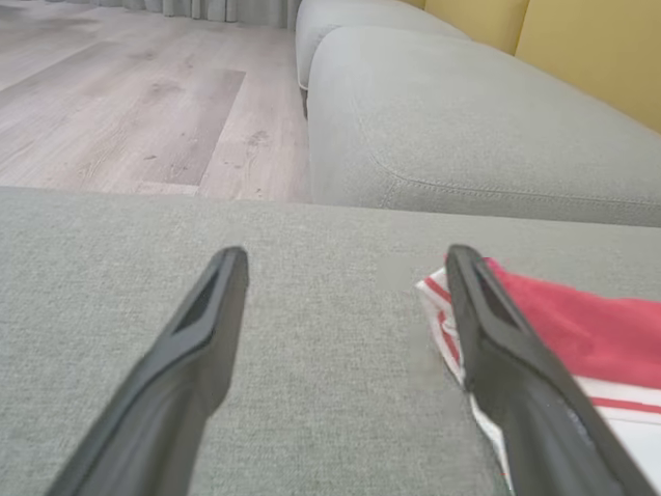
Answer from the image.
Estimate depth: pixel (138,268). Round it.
0.28 m.
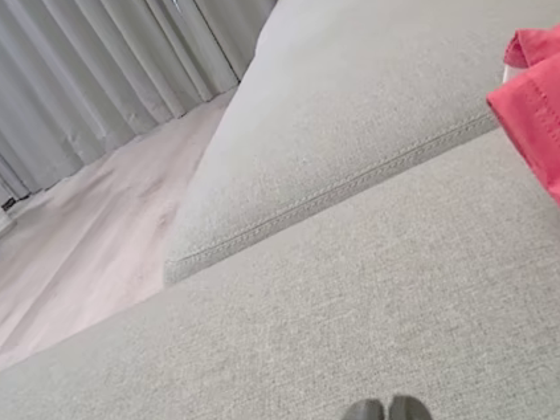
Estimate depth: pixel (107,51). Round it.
3.88 m.
